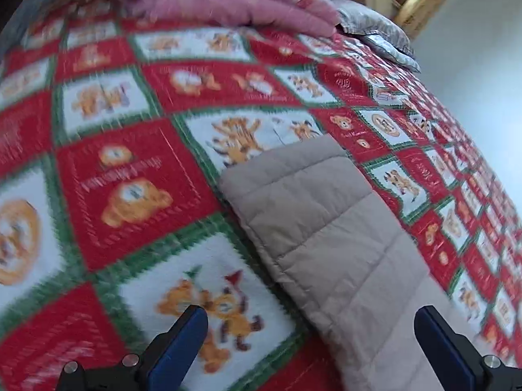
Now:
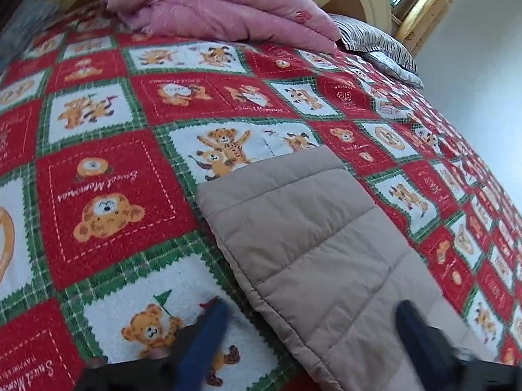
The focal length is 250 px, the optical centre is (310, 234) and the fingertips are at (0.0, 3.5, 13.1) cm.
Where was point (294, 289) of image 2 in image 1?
[309, 262]
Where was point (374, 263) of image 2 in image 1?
[373, 242]
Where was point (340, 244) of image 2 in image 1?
[344, 225]
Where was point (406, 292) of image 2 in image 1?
[400, 268]
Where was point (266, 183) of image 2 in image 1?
[281, 170]
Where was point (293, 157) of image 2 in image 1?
[301, 145]
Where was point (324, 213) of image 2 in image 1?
[331, 197]
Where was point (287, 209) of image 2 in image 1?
[300, 193]
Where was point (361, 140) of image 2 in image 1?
[359, 127]
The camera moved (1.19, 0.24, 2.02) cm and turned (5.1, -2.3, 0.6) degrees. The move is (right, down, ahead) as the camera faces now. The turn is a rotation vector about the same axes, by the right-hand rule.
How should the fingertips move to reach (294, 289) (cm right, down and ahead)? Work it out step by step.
In image 1: (309, 262)
Lens distortion: small
Corrected for the turn = (309, 262) rotated by (-5.1, 2.3, -0.6) degrees = (320, 285)
Disparity in x = 320 - 294 = 26 px
Pixels from centre = 320 - 310 = 10 px
Depth = (focal length × move right - pixels from centre × move ahead) / disparity = (250 × 1.19 - 10 × 2.02) / 26 = (297.5 - 20.2) / 26 = 277.3 / 26 = 10.7 cm
Right of the camera = (x - centre x) × depth / focal length = (294 - 310) × 10.7 / 250 = -0.7 cm
Down from the camera = (y - centre y) × depth / focal length = (289 - 234) × 10.7 / 250 = 2.4 cm
From the fingertips = (right, down, depth) - fingertips = (-0.7, 2.4, 10.7) - (0.0, 3.5, 13.1) = (-0.7, -1.1, -2.4) cm
Between the fingers? maybe
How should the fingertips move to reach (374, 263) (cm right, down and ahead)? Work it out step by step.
In image 1: (373, 242)
Lens distortion: small
Corrected for the turn = (373, 242) rotated by (-5.1, 2.3, -0.6) degrees = (384, 264)
Disparity in x = 384 - 374 = 10 px
Pixels from centre = 384 - 310 = 74 px
Depth = (focal length × move right - pixels from centre × move ahead) / disparity = (250 × 1.19 - 74 × 2.02) / 10 = (297.5 - 149.48) / 10 = 148.02 / 10 = 14.8 cm
Right of the camera ≈ 4.0 cm
Down from the camera ≈ 1.8 cm
From the fingertips = (right, down, depth) - fingertips = (4.0, 1.8, 14.8) - (0.0, 3.5, 13.1) = (4.0, -1.7, 1.7) cm
Between the fingers? no
